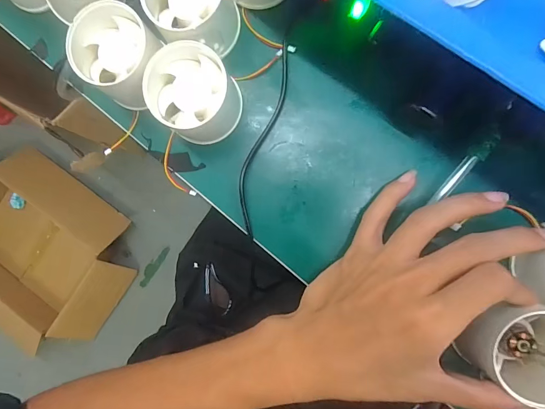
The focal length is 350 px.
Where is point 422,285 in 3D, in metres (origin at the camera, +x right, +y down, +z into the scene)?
(0.079, 0.043, 0.196)

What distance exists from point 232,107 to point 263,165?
0.047 meters

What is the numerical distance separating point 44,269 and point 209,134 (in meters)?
1.010

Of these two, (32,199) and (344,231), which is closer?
(344,231)

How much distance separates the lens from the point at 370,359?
0.203m

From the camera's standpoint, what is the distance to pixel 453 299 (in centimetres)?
18.7

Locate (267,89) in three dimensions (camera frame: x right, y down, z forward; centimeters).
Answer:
(-0.4, -8.3, 25.3)

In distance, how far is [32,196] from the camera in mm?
942

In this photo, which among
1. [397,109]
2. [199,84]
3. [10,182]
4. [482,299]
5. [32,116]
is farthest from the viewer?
[10,182]

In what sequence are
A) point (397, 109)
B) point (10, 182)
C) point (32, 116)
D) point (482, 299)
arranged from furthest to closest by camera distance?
point (10, 182) → point (32, 116) → point (397, 109) → point (482, 299)

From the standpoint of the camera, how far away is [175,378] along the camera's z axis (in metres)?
0.235

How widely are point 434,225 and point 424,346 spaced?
67 mm

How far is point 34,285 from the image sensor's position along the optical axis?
100.8cm

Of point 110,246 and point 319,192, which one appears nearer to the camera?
point 319,192

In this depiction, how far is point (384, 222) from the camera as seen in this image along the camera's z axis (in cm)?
23.6

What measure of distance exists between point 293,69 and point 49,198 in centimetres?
93.3

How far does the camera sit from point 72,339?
3.137 ft

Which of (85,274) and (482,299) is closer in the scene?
(482,299)

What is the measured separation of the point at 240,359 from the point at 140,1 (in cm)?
23.2

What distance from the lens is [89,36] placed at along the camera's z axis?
0.706ft

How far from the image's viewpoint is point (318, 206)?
252 millimetres

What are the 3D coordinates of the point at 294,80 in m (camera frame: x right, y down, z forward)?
(0.015, -0.087, 0.251)

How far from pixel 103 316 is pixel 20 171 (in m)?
0.468
